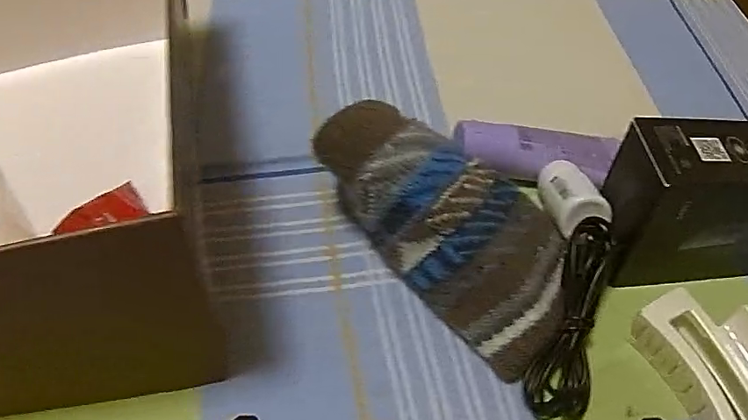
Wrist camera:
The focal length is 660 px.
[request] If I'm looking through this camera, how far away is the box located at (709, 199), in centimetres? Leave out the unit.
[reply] 28.3
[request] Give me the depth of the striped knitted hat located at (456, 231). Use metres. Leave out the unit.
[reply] 0.286
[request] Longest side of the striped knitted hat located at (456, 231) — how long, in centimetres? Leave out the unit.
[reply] 13.8
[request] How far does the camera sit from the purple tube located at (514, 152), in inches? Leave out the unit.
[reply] 13.6
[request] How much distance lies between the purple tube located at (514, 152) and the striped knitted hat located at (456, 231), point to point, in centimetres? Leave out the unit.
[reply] 8.1
